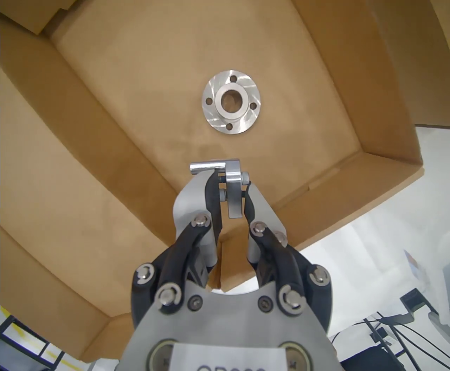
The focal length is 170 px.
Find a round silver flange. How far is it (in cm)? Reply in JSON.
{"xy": [230, 99], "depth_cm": 16.6}
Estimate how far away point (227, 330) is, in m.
0.053
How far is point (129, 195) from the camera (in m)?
0.138
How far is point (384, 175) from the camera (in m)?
0.143
